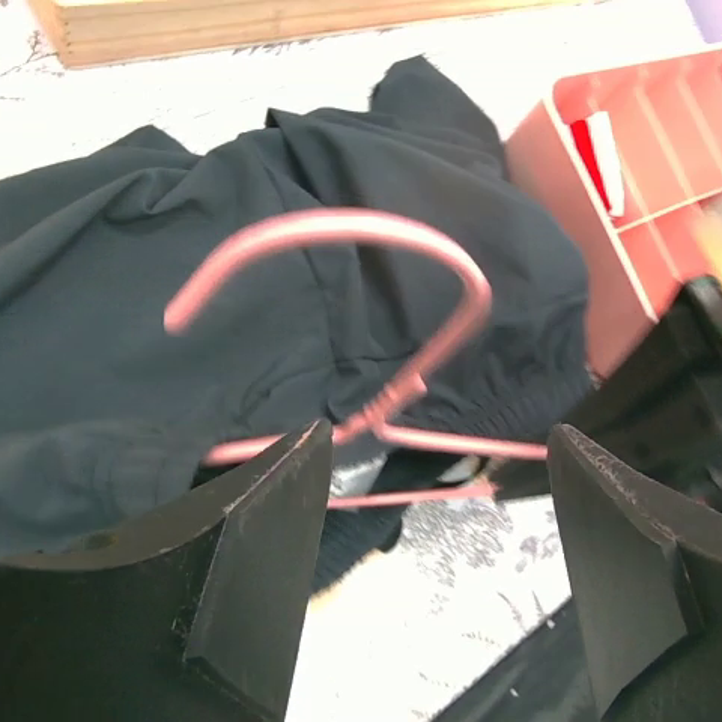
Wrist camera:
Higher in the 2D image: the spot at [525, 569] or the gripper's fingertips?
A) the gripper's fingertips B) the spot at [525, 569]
A
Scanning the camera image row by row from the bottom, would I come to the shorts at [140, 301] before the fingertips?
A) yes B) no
B
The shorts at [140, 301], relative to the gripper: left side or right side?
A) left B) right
A
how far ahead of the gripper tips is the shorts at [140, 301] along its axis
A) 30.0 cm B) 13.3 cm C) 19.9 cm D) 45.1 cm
B
